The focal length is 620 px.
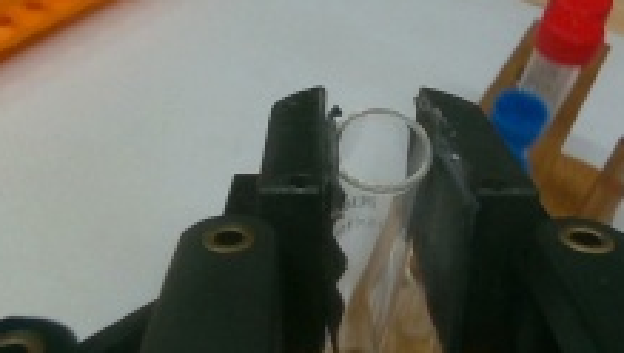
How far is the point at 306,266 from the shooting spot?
8.2 centimetres

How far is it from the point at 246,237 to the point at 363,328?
0.036 m

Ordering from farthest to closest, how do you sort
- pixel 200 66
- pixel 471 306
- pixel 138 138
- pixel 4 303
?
pixel 200 66 > pixel 138 138 > pixel 4 303 > pixel 471 306

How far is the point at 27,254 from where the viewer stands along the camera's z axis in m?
0.282

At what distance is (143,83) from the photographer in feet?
1.192

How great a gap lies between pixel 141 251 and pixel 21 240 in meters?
0.056

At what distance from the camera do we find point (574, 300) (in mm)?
63

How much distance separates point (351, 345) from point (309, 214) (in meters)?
0.035

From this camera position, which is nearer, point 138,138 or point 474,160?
point 474,160

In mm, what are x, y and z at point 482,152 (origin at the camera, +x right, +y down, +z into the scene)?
(24, -3, 86)

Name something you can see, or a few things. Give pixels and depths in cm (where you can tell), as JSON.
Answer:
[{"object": "uncapped glass tube", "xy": [368, 240]}, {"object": "capped tubes", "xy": [565, 55], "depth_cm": 19.4}]

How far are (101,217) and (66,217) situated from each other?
16mm

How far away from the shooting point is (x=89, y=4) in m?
0.394

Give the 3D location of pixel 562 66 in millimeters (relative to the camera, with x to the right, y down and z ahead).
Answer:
(81, -35, 197)

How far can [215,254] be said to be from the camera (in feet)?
0.231

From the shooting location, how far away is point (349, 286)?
96mm

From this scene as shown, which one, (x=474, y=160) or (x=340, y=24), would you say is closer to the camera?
(x=474, y=160)

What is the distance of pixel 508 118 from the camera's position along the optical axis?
18.1cm
